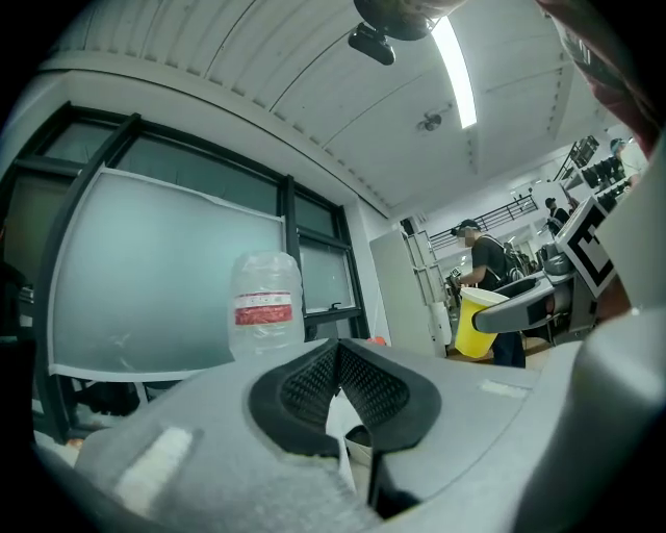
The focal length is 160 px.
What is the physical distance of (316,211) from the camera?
2056 mm

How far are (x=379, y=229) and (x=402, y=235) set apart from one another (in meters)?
0.83

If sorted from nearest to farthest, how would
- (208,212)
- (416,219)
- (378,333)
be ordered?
(208,212) → (378,333) → (416,219)

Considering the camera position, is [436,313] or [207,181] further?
[436,313]

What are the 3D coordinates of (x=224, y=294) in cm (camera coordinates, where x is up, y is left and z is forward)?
(-20.6, 72.6, 90.1)

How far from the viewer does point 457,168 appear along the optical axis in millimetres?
1945

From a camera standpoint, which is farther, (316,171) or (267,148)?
(316,171)

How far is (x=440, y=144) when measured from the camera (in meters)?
1.57

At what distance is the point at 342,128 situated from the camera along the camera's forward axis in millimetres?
1411

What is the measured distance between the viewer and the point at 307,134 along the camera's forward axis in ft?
4.70

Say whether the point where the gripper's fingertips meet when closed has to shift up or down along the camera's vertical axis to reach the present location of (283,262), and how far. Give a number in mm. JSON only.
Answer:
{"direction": "up", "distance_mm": 54}

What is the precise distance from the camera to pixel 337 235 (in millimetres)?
2197

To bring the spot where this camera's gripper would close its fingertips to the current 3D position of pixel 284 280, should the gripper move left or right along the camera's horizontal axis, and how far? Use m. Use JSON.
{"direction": "left", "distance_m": 0.181}

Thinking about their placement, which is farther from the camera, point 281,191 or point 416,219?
point 416,219

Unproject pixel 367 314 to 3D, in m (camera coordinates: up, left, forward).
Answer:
(-0.617, -0.398, 1.784)

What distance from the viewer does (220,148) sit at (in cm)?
107.1

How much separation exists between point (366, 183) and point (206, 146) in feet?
6.99

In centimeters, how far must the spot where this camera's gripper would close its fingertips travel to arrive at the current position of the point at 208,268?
112.3

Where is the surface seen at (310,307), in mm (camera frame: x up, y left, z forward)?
(-406, 215, 1382)

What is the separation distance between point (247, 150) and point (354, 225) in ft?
5.08

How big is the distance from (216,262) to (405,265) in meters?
1.68

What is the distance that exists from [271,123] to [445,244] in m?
7.39

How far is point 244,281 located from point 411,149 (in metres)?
2.40

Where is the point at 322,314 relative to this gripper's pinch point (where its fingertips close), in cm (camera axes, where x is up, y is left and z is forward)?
(-41.9, 11.9, 126.8)

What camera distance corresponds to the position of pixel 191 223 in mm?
837

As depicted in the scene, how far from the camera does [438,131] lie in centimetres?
140.0

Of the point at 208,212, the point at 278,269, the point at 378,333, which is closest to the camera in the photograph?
the point at 278,269
